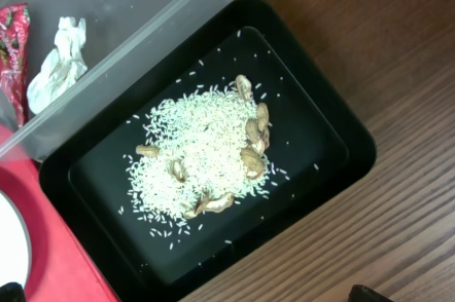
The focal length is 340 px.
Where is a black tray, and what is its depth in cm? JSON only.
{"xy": [152, 274], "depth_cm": 35.3}
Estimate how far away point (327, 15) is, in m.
0.307
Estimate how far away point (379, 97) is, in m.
0.305
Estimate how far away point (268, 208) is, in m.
0.327
